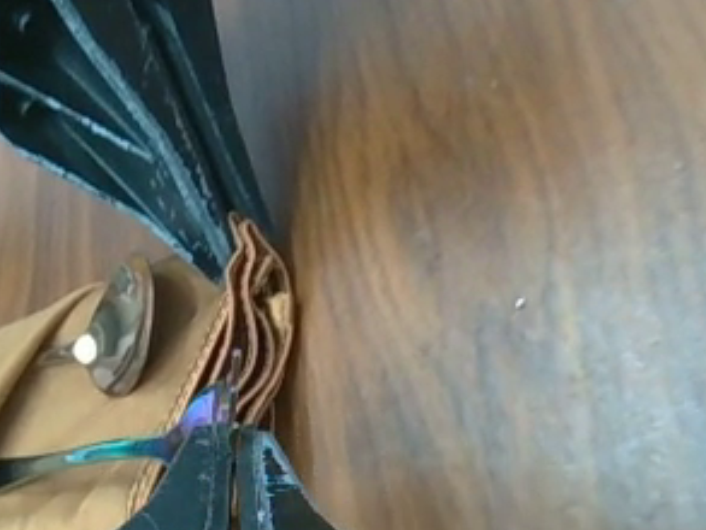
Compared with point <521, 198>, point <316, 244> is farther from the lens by 0.040 m.
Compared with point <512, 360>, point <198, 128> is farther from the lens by 0.043 m.
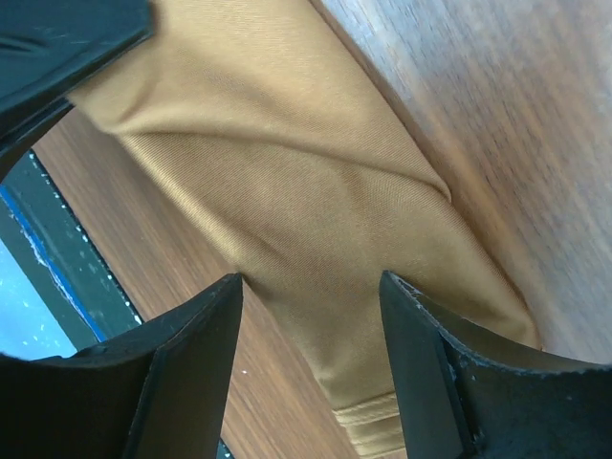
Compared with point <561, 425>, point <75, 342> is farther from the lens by 0.279 m.
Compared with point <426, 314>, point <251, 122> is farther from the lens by 0.038 m.
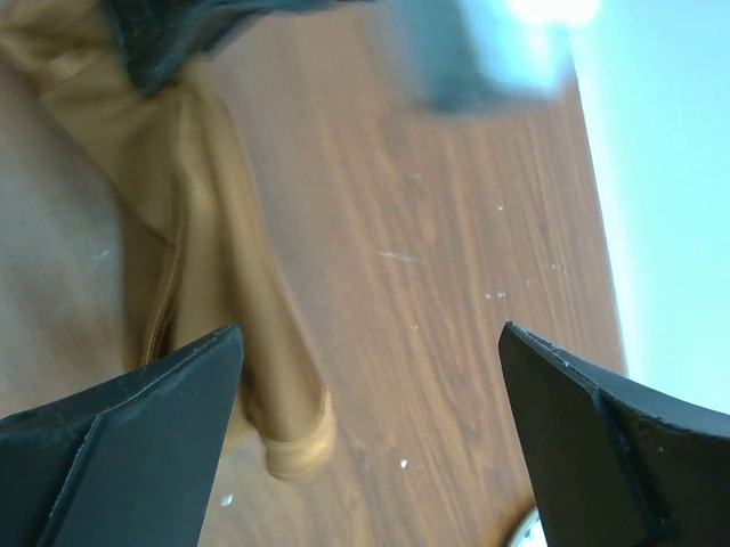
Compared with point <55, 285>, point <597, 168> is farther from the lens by 0.364 m.
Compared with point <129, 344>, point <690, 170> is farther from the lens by 0.290 m.
